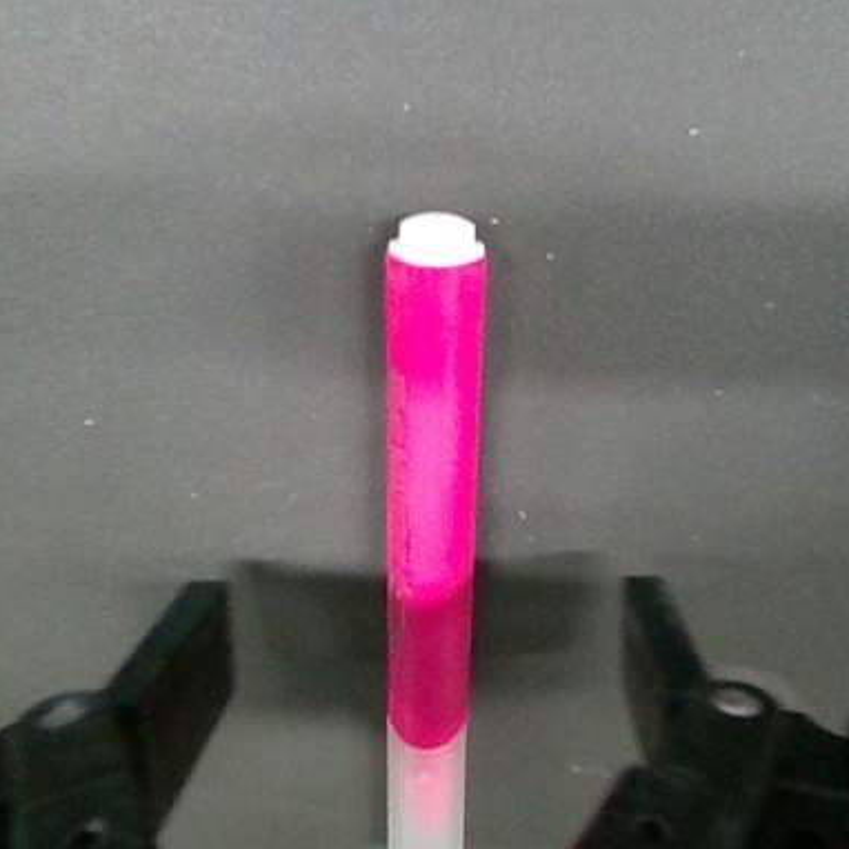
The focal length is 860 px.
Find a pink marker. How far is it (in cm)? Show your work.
Pixel: (432, 492)
Edges: (385, 531), (476, 531)
Span in the image = 476 - 385 = 91 px
Physical span ≈ 1.6 cm
Distance = focal length · physical span / span in the image = 860 · 1.6 / 91 = 15.1 cm
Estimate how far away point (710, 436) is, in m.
0.155
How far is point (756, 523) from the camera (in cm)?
16.0
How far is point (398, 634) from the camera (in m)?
0.157
